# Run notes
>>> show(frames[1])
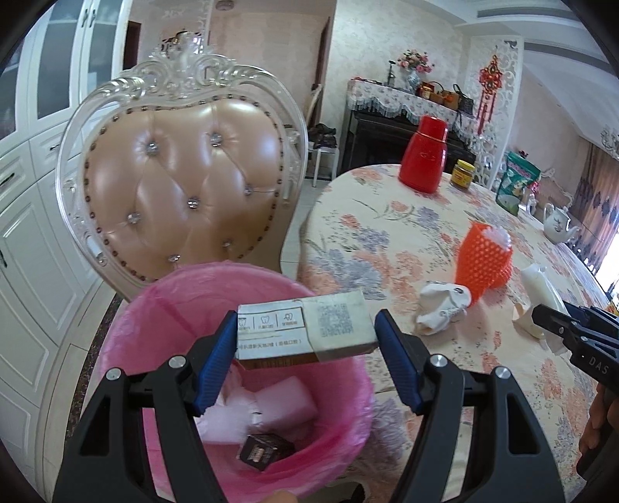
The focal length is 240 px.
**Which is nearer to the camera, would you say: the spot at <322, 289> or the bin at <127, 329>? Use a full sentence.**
Depth-wise, of the spot at <322, 289> and the bin at <127, 329>, the nearer is the bin at <127, 329>.

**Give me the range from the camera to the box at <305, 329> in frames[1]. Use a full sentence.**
As far as I can tell, the box at <305, 329> in frames[1] is 110 mm from the camera.

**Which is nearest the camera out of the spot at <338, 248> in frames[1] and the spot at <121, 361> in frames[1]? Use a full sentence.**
Of the spot at <121, 361> in frames[1] and the spot at <338, 248> in frames[1], the one nearer the lens is the spot at <121, 361> in frames[1].

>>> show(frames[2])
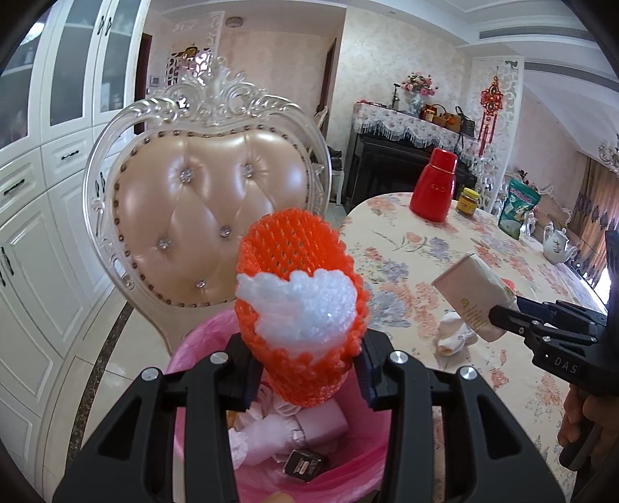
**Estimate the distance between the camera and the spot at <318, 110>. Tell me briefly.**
The spot at <318, 110> sits 3389 mm from the camera.

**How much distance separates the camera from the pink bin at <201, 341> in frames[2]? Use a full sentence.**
Looking through the camera, the pink bin at <201, 341> in frames[2] is about 228 mm away.

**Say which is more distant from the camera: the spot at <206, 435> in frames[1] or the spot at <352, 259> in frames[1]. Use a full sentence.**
From the camera's viewpoint, the farther of the spot at <206, 435> in frames[1] and the spot at <352, 259> in frames[1] is the spot at <352, 259> in frames[1].

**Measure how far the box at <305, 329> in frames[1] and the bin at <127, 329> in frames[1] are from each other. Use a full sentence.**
The straight-line distance between the box at <305, 329> in frames[1] and the bin at <127, 329> in frames[1] is 196 mm.

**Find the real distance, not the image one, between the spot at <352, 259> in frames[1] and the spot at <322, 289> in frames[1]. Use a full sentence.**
The direct distance between the spot at <352, 259> in frames[1] and the spot at <322, 289> in frames[1] works out to 82 mm.

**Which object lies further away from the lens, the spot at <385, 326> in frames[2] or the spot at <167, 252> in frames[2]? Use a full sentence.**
Between the spot at <167, 252> in frames[2] and the spot at <385, 326> in frames[2], the one that lies farther from the camera is the spot at <167, 252> in frames[2].

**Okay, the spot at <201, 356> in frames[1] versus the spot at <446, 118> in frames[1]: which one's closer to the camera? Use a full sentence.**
Out of the spot at <201, 356> in frames[1] and the spot at <446, 118> in frames[1], closest to the camera is the spot at <201, 356> in frames[1].

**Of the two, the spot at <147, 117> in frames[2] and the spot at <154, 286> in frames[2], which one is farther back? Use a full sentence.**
Between the spot at <147, 117> in frames[2] and the spot at <154, 286> in frames[2], the greater distance from the camera belongs to the spot at <154, 286> in frames[2].

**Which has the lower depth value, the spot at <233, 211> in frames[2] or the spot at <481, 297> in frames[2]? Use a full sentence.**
Checking the spot at <233, 211> in frames[2] against the spot at <481, 297> in frames[2], the one with less depth is the spot at <481, 297> in frames[2].

